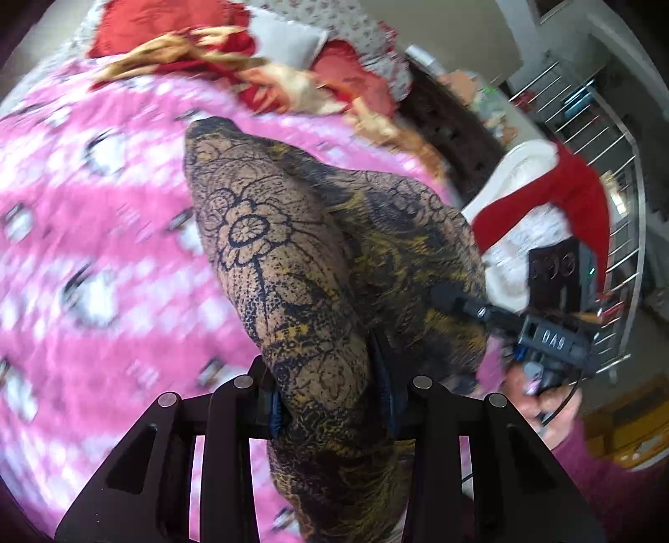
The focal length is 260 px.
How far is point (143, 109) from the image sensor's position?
18.5 cm

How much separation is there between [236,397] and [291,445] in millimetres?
30

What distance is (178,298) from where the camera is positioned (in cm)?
18.1

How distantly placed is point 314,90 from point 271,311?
0.437 metres

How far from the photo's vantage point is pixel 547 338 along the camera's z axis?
0.118m

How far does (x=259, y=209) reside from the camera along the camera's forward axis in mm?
117

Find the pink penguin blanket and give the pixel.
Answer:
(104, 250)

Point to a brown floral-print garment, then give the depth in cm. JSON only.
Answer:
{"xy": [292, 267], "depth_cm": 10.4}

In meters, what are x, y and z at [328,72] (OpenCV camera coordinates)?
(-0.007, -0.684, 0.674)

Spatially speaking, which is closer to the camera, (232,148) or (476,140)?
(232,148)

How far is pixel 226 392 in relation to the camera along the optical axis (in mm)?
78

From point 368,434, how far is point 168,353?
153 millimetres

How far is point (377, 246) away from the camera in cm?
16.3

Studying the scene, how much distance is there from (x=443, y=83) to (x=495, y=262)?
3.406 feet

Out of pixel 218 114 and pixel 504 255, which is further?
pixel 504 255

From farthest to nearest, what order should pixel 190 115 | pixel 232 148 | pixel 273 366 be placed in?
pixel 190 115
pixel 232 148
pixel 273 366

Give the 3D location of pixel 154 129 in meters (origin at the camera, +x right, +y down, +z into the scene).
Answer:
(-0.185, -0.151, 0.190)

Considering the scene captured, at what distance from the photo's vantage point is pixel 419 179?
2.072 ft

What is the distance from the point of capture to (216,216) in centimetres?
12.0
